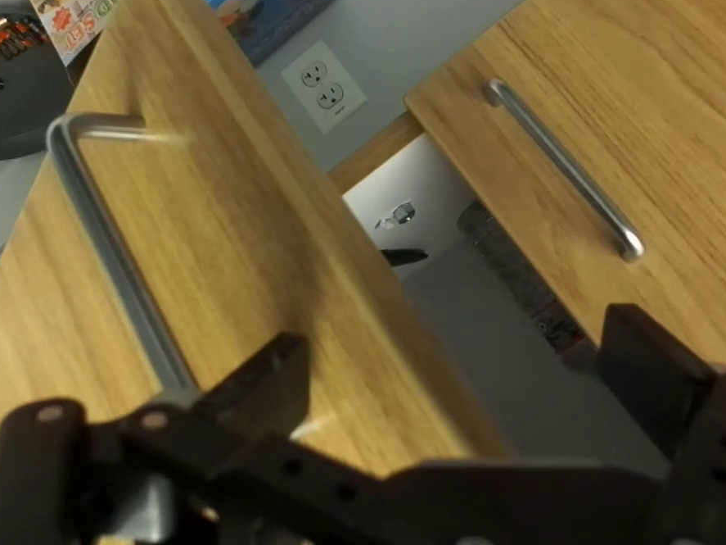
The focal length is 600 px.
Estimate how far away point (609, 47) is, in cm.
28.9
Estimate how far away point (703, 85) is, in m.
0.271
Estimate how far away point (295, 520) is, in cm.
8.7
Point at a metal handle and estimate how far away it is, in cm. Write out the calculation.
Position in the image: (502, 97)
Edges: (490, 80), (639, 255)
Size in pixels = sqrt((639 - 490)**2 + (255 - 80)**2) = 230 px
True size ~ 10.3 cm
Distance from the camera = focal length * true size / size in pixels = 600 * 10.3 / 230 = 26.9 cm
